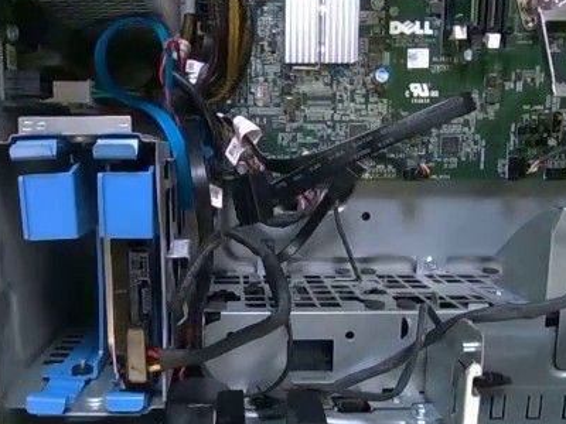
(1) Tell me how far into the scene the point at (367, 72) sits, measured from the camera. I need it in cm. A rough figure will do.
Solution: I'd estimate 35 cm.
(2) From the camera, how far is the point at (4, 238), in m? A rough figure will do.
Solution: Its depth is about 0.23 m.
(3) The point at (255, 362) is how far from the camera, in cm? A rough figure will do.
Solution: I'd say 28 cm.
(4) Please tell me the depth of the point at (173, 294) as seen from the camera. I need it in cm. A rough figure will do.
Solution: About 25 cm.
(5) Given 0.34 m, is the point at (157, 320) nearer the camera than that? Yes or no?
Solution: Yes.
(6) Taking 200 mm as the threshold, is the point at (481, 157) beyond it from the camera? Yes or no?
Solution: Yes.
